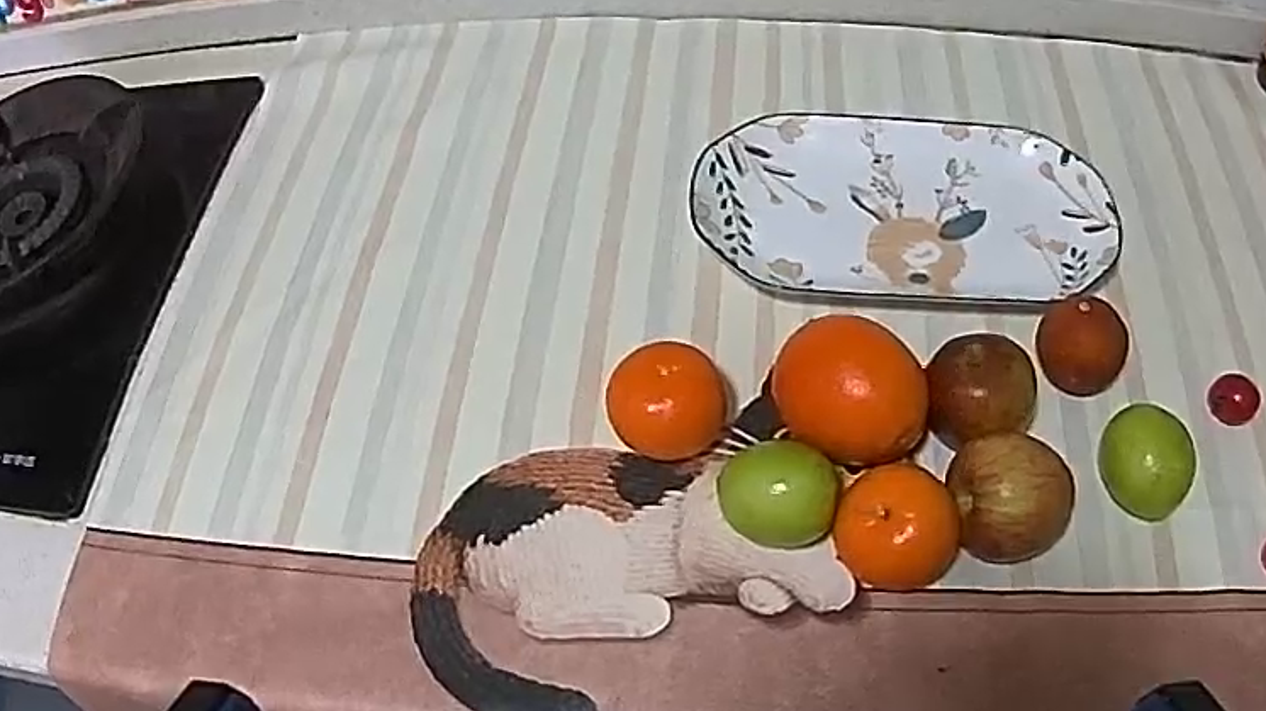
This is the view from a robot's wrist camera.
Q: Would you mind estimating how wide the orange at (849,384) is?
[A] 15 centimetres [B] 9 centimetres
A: B
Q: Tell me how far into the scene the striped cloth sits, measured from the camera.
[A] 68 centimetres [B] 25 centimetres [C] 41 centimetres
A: A
